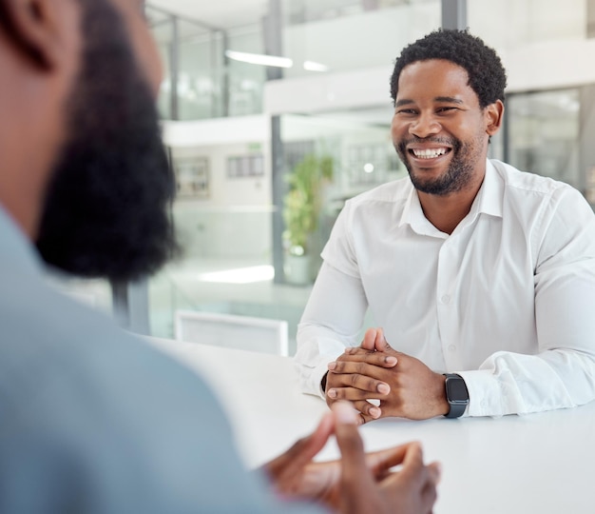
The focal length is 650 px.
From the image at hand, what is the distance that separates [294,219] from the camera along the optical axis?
4.21 meters

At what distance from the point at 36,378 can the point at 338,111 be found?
12.7ft

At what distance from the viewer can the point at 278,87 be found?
165 inches

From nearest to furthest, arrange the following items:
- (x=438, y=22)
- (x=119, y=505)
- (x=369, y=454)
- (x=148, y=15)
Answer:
(x=119, y=505) < (x=148, y=15) < (x=369, y=454) < (x=438, y=22)

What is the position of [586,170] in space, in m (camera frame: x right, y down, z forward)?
(1.37, -0.41, 3.10)

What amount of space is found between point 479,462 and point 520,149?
8.11 ft

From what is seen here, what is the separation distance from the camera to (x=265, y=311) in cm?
450

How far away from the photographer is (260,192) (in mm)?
4355

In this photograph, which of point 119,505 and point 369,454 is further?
point 369,454

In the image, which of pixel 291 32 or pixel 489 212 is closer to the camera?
pixel 489 212

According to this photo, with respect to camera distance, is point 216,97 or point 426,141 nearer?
point 426,141

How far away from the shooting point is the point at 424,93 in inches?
75.0

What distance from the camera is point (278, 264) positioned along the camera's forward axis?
433 cm

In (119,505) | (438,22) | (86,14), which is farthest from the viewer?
(438,22)

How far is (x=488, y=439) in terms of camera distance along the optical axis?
1246 mm

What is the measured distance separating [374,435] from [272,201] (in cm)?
310

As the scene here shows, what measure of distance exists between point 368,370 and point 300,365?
286 mm

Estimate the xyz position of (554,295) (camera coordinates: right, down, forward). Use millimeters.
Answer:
(649, 97, 1651)

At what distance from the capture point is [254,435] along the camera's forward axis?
4.23ft

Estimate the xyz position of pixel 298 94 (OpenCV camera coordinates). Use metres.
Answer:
(0.01, -1.02, 4.13)

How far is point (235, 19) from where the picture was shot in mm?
4309

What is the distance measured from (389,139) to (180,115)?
1.69 meters

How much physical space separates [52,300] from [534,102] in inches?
131
